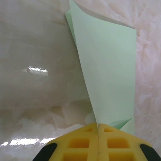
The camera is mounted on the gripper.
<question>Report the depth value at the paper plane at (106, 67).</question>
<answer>about 0.14 m</answer>
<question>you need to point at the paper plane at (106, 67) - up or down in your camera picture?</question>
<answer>up</answer>
